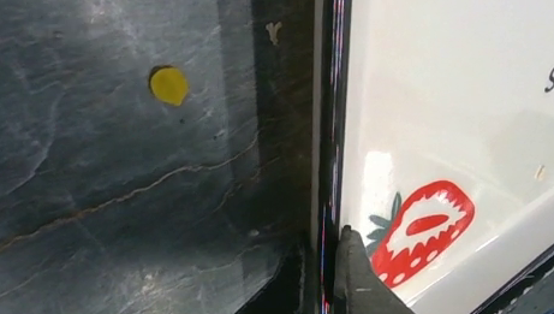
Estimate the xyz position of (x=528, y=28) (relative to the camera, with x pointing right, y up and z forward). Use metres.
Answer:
(0.083, 0.042, 0.164)

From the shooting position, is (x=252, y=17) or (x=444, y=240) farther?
(x=444, y=240)

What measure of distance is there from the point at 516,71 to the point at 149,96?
130 millimetres

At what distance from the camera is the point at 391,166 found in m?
0.155

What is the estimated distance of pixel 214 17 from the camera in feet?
0.332

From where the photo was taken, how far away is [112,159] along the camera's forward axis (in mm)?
103

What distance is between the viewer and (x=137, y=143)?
0.104m

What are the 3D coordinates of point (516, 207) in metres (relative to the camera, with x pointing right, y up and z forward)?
(0.113, -0.024, 0.235)

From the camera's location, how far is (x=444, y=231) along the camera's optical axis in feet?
0.653

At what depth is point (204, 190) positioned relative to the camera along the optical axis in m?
0.120

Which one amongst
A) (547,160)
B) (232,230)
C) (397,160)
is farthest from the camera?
(547,160)

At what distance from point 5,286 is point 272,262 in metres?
0.068

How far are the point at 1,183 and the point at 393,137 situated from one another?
0.098 m

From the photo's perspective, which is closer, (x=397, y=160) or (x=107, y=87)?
(x=107, y=87)

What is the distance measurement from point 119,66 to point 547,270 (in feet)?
1.084

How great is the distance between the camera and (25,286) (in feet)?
0.345

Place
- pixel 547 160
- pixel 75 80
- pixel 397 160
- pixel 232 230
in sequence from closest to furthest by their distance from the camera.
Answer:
pixel 75 80, pixel 232 230, pixel 397 160, pixel 547 160

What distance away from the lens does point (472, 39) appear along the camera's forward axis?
0.149 meters

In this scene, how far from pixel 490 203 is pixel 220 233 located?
13.4cm

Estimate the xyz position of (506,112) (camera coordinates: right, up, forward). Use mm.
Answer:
(84, 16, 184)

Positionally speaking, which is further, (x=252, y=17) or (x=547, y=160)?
(x=547, y=160)

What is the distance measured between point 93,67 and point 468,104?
0.118 meters

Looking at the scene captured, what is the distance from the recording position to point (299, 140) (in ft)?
0.430
